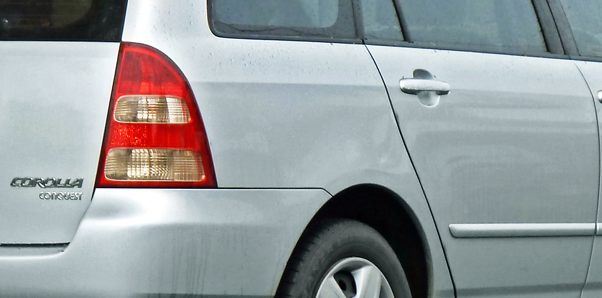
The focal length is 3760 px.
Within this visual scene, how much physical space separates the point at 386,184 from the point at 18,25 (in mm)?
1290

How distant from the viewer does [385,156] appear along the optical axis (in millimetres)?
10149

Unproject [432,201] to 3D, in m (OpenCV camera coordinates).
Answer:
(0.37, 0.15, 10.45)

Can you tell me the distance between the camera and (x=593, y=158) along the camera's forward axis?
37.5 ft

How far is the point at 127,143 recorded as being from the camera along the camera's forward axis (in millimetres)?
9054

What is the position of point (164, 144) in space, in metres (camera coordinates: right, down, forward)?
(-0.33, -0.01, 9.09)

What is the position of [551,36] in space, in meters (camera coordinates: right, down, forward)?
(0.77, -0.35, 11.58)

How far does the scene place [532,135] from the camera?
36.2 feet

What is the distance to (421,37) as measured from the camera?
35.3 ft

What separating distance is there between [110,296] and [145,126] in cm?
44

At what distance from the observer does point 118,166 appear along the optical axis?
29.6ft

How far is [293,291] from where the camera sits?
9.73m

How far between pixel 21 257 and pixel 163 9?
2.46 feet

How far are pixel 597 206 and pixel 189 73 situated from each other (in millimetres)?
2524

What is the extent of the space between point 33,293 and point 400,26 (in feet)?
6.78

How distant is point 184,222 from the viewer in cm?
903

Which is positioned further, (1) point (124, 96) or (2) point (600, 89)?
(2) point (600, 89)

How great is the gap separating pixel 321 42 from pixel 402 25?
0.63 m

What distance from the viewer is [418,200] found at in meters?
10.4

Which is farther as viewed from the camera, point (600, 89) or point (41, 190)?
point (600, 89)
